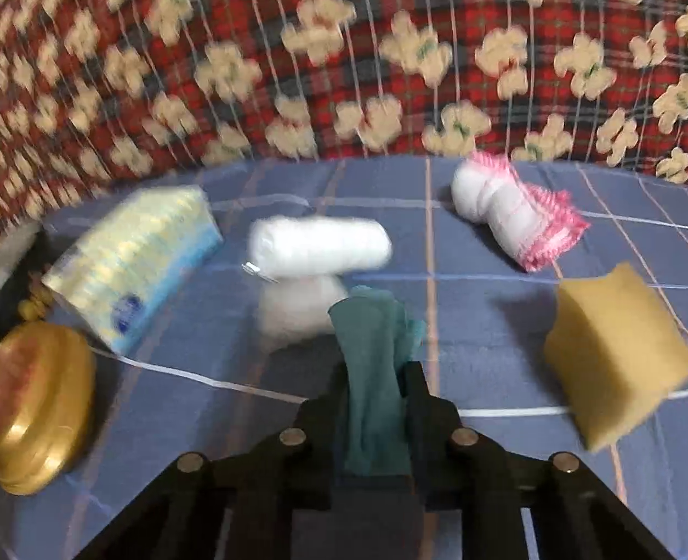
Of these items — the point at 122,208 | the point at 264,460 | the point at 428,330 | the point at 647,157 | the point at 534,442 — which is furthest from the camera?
the point at 647,157

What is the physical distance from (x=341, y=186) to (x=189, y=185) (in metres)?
0.204

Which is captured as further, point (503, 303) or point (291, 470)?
point (503, 303)

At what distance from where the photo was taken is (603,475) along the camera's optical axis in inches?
3.90

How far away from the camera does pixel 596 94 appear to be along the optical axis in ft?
0.826

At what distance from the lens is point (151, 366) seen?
18.5 centimetres

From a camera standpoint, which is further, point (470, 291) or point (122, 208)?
point (122, 208)

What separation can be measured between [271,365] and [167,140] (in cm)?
35.8

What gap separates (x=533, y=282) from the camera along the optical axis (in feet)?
0.635

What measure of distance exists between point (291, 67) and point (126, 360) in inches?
12.22

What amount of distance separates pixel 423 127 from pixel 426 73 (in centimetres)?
6.5

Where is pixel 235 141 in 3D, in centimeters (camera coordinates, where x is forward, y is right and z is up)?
(37.4, -13.5, 16.8)

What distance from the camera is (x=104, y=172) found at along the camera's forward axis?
419mm

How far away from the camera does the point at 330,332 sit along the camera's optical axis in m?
0.180

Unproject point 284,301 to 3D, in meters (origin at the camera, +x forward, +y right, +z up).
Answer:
(0.188, -0.033, -0.012)

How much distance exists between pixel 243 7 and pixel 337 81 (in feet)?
0.444

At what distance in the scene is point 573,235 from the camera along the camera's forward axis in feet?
0.577

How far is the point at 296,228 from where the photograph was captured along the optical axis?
17.9 cm

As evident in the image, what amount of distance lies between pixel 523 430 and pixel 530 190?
15.2 centimetres

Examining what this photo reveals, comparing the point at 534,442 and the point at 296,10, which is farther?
the point at 296,10

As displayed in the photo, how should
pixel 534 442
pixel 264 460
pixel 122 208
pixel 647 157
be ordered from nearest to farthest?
pixel 264 460 < pixel 534 442 < pixel 122 208 < pixel 647 157

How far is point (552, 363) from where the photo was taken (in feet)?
0.471

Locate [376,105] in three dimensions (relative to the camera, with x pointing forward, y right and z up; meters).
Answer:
(0.330, 0.032, 0.189)
